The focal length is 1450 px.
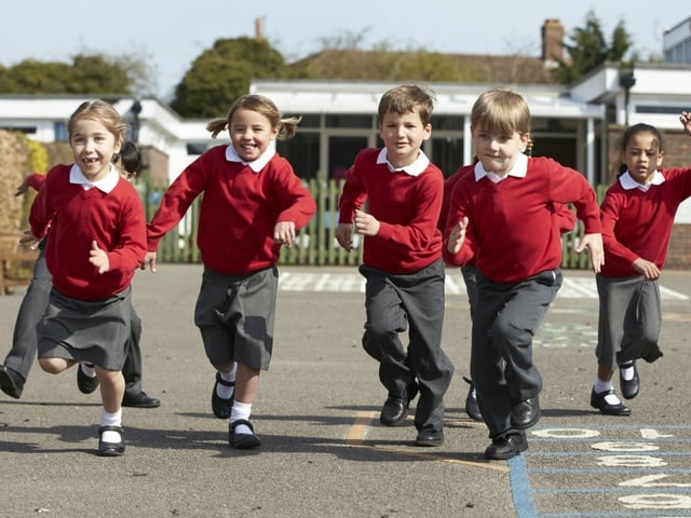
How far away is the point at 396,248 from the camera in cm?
761

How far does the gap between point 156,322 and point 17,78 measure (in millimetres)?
53866

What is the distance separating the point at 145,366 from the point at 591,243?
17.0 ft

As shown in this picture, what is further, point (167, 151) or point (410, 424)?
point (167, 151)

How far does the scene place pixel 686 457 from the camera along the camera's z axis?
711cm

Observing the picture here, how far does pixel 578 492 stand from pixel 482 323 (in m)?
1.29

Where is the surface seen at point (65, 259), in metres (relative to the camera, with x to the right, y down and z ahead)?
(-1.40, 0.00, 7.24)

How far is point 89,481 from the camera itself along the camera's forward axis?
21.4 feet

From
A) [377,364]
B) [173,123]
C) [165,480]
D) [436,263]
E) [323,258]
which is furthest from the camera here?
[173,123]

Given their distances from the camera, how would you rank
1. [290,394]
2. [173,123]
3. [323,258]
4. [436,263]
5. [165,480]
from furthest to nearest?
[173,123] → [323,258] → [290,394] → [436,263] → [165,480]

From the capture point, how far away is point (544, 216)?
7164 mm

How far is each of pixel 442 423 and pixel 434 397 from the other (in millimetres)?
142

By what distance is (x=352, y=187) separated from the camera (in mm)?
7812

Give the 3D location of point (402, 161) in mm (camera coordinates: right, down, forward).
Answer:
(296, -510, 7547)

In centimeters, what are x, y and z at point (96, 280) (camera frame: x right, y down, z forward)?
(-125, 11, 724)

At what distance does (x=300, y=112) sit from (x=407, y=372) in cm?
2475

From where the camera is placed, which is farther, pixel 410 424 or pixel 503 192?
pixel 410 424

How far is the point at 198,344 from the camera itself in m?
13.1

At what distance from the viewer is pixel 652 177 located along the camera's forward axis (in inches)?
348

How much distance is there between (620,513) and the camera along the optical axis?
5.80 metres

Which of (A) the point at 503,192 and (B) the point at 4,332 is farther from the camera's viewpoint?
(B) the point at 4,332

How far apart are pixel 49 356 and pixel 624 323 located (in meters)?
3.66

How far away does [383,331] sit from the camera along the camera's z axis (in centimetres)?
763
